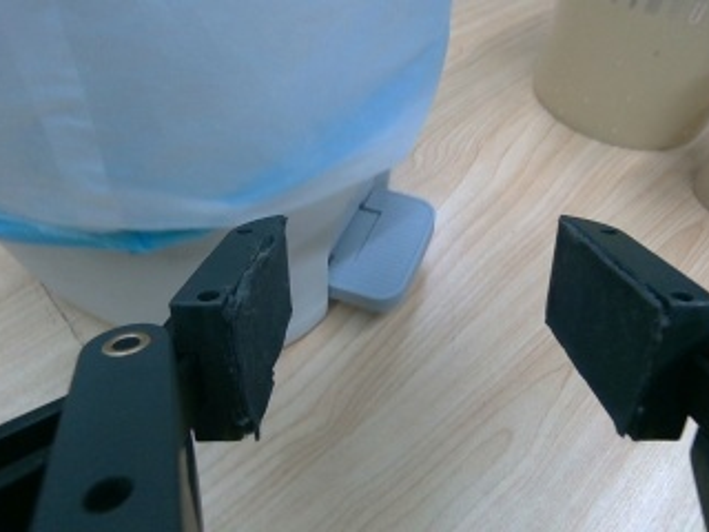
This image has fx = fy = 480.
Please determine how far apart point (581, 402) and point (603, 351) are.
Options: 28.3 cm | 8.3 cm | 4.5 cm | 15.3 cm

15.3 cm

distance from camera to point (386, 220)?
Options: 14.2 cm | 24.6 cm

24.6 cm

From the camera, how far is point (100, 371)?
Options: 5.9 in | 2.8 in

2.8 in

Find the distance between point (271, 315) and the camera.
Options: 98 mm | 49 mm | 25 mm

98 mm

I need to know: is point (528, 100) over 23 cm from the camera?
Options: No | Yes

Yes

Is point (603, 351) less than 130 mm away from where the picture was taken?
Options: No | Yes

Yes

